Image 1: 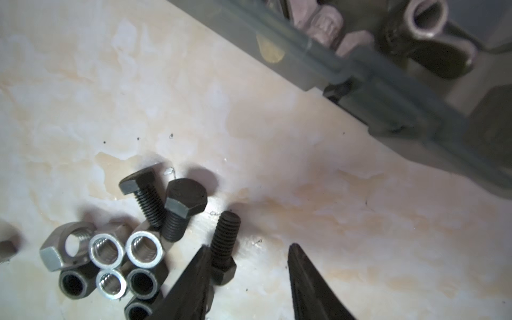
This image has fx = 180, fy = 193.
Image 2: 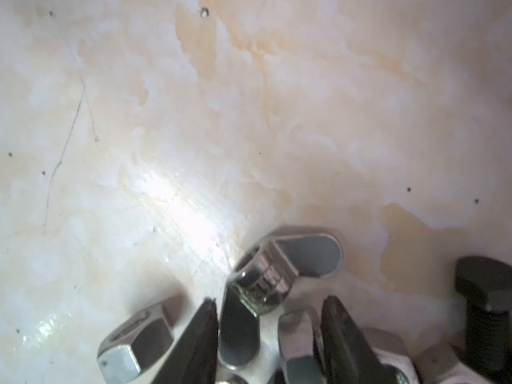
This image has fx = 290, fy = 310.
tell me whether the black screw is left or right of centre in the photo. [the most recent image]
right

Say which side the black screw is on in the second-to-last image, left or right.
left

